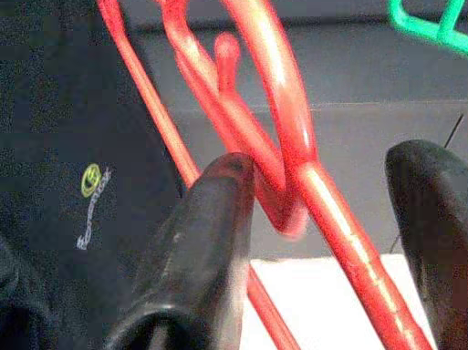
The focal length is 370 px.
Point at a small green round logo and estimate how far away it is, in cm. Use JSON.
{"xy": [91, 177], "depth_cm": 27.4}
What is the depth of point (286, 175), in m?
0.087
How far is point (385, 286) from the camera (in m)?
0.071
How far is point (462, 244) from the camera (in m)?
0.062
